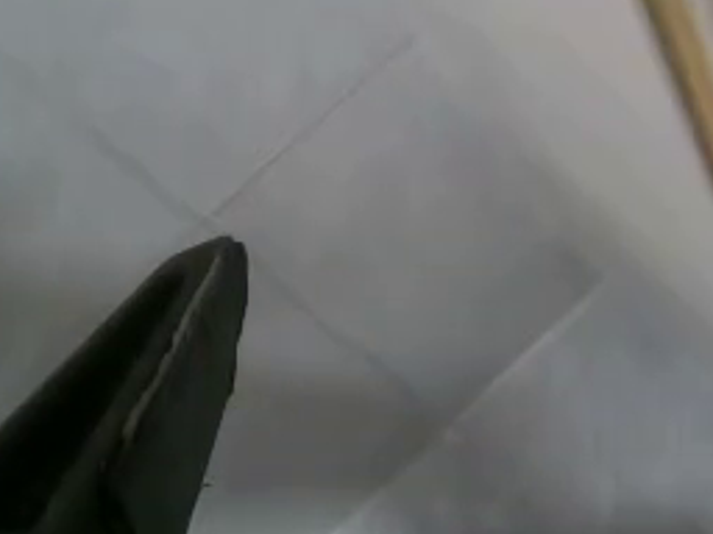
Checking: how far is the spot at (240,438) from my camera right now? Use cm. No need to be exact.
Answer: Roughly 83 cm from the viewpoint.
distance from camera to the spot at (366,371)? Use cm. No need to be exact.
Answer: Somewhere near 85 cm.
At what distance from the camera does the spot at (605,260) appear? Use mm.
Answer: I'd estimate 779 mm.
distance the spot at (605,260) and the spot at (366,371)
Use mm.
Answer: I get 241 mm.
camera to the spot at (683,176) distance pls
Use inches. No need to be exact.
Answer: 16 in, roughly.
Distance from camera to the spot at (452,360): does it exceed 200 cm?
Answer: no
